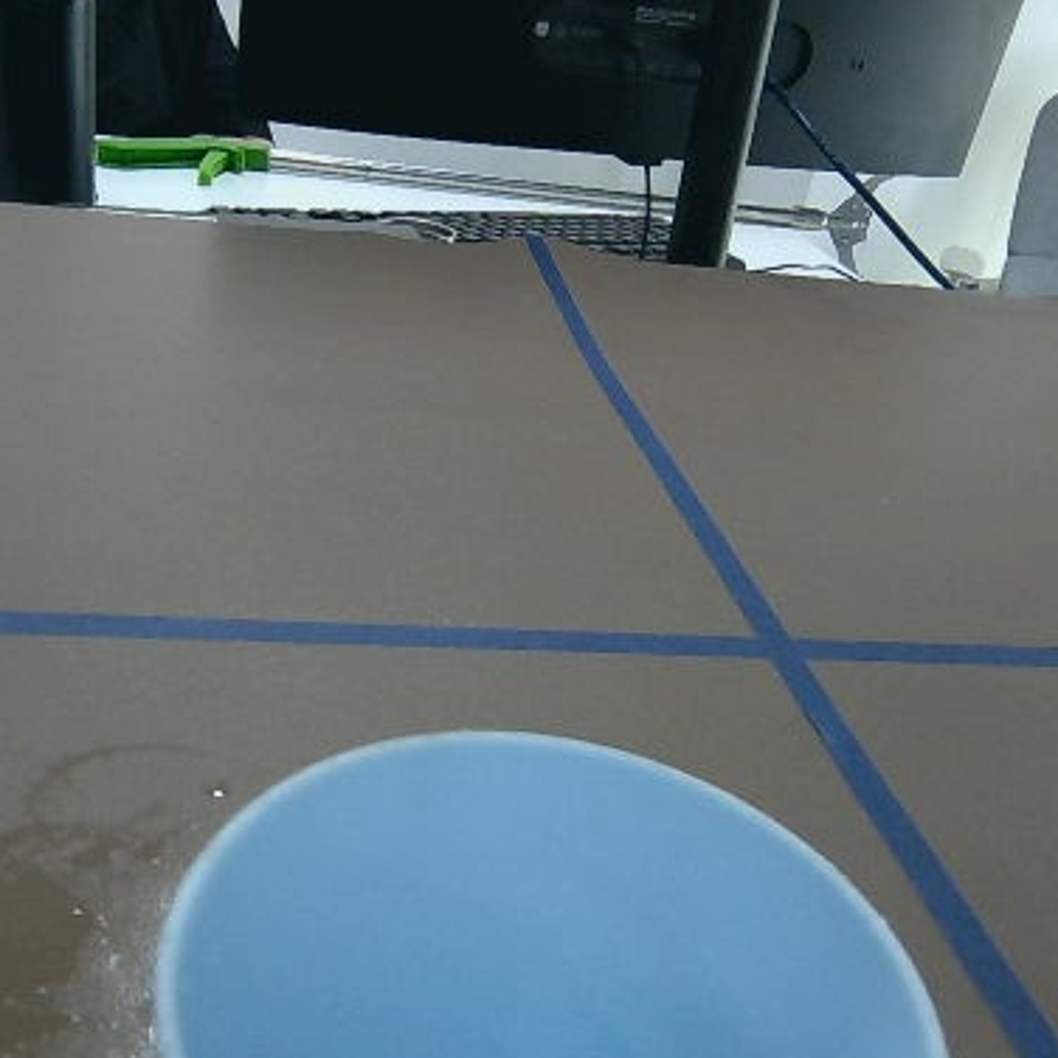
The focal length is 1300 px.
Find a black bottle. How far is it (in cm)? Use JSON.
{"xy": [37, 12], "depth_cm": 81.1}
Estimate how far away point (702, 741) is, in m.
0.315
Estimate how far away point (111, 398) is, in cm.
45.1
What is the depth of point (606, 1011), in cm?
16.6
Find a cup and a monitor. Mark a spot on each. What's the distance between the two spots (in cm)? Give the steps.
Cup: pixel (507, 983), depth ≈ 16.9 cm
Monitor: pixel (468, 12), depth ≈ 75.4 cm
Offset across the image ≈ 37.2 cm
Depth offset = 75.4 - 16.9 = 58.5 cm
Distance = √(offset across the image² + depth offset²) = √(37.2² + 58.5²) = 69.3 cm
